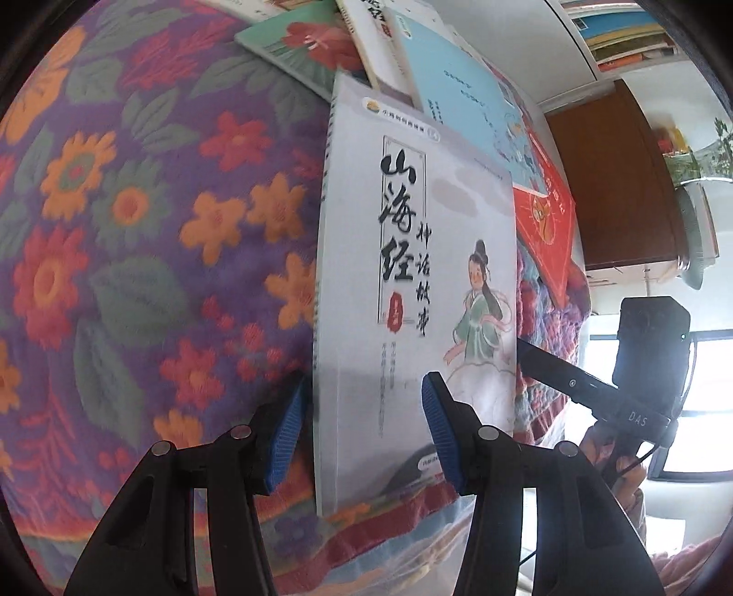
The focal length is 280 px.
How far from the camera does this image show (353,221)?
124 mm

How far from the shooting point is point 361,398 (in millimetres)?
126

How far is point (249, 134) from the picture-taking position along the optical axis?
10.6cm

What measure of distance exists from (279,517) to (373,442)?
6.1 cm

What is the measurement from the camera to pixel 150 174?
0.272 ft

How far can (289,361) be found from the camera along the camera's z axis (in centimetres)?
11.3

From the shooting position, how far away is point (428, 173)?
14.7 centimetres

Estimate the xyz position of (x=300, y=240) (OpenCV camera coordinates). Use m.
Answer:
(-0.027, -0.028, 0.118)

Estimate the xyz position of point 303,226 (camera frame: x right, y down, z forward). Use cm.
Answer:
(-2.6, -3.5, 12.0)

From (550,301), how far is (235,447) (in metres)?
0.311

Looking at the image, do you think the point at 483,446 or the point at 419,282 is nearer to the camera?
the point at 483,446

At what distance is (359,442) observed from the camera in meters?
0.125

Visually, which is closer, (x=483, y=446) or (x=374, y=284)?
(x=483, y=446)

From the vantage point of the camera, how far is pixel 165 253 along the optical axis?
8.8 cm

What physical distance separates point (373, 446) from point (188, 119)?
183 mm

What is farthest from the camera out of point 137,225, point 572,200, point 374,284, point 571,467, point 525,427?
point 572,200

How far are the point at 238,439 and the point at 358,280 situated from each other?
8.2 centimetres

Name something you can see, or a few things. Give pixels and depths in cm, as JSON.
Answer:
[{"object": "white storybook", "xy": [412, 257], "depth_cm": 14.1}, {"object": "flowered cloth", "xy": [138, 257], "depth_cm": 8.2}]
